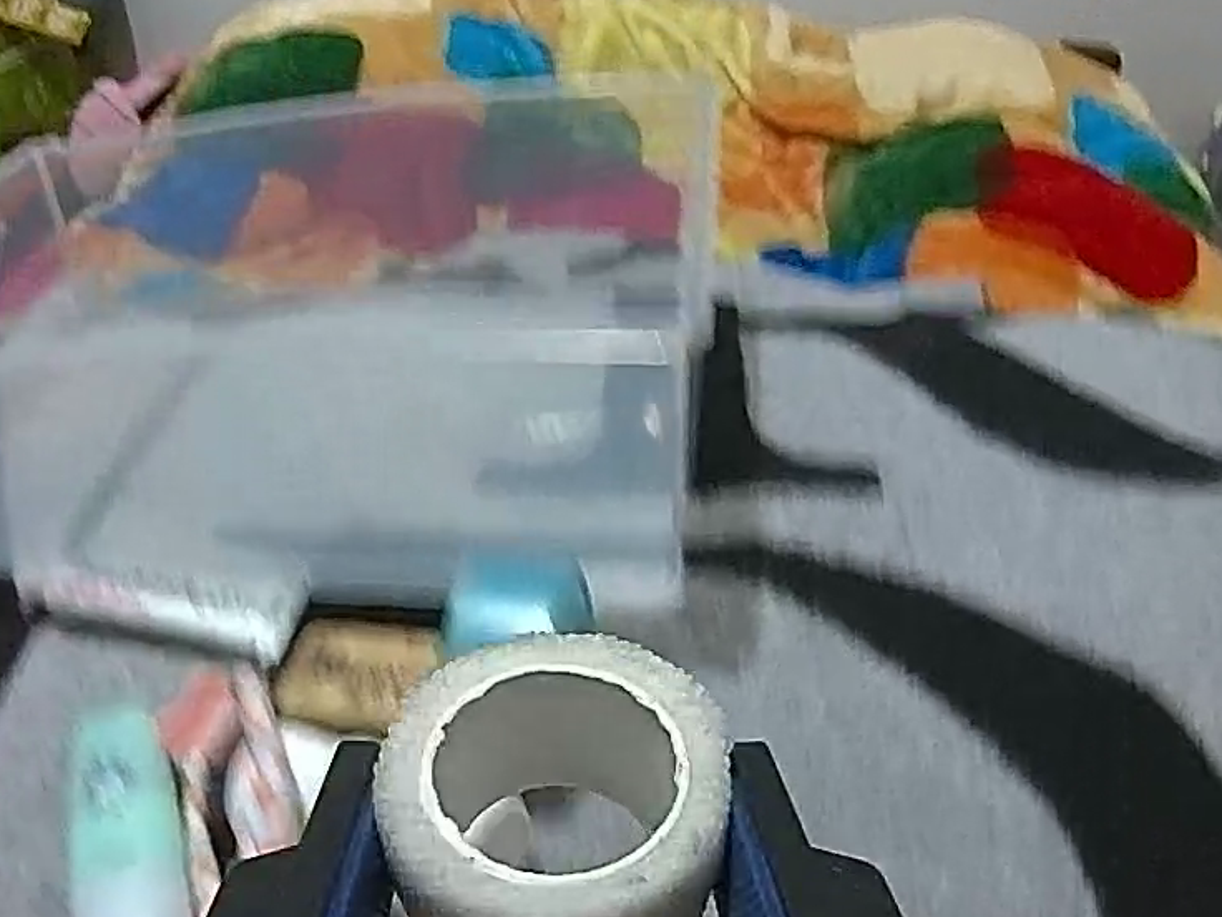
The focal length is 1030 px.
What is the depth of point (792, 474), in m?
0.256
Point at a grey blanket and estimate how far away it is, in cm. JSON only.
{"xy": [1065, 638], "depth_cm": 20.0}
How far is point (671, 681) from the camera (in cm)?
11.7
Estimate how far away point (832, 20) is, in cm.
152.8
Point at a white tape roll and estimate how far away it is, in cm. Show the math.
Location: (595, 713)
Endpoints: (377, 817), (726, 817)
Size in pixels = 726 − 377 = 349 px
Actual size ≈ 3.7 cm
Distance from the camera = focal length × actual size / size in pixels = 1030 × 3.7 / 349 = 10.9 cm
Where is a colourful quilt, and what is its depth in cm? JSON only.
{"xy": [937, 152], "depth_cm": 67.0}
